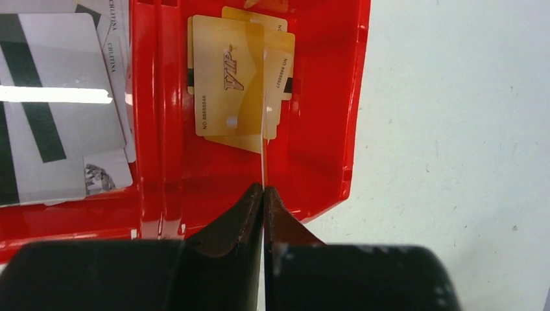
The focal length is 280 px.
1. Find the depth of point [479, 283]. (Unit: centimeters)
Estimated at 44.4 cm.
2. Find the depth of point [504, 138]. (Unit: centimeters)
Estimated at 38.6 cm.
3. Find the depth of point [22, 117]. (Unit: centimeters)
Estimated at 16.7 cm.
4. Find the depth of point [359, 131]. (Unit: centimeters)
Estimated at 28.2 cm.
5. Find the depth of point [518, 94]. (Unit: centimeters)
Estimated at 37.5 cm.
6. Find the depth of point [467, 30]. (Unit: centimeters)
Estimated at 31.1 cm.
